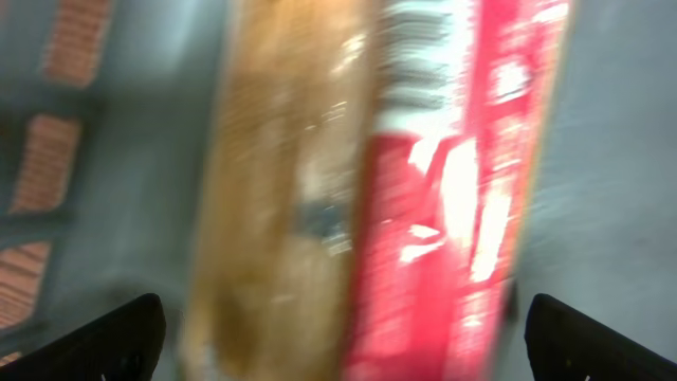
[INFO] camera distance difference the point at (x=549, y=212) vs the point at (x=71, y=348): 3.9 cm
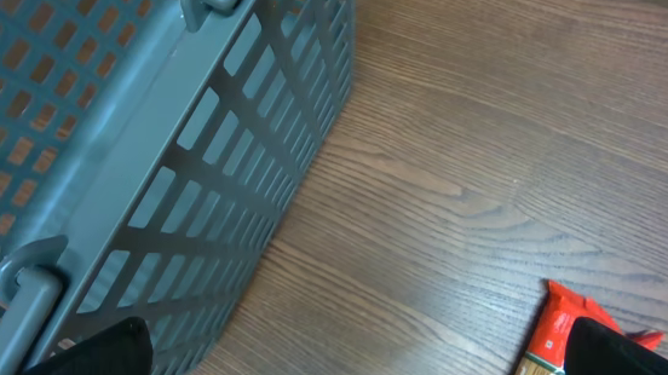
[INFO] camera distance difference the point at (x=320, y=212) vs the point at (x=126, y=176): 27.1 cm
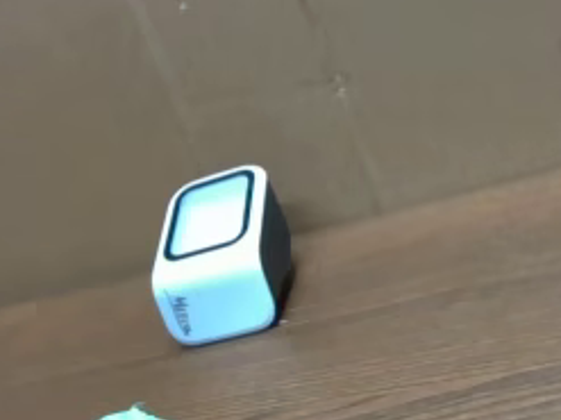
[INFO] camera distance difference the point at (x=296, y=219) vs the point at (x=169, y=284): 14.3 cm
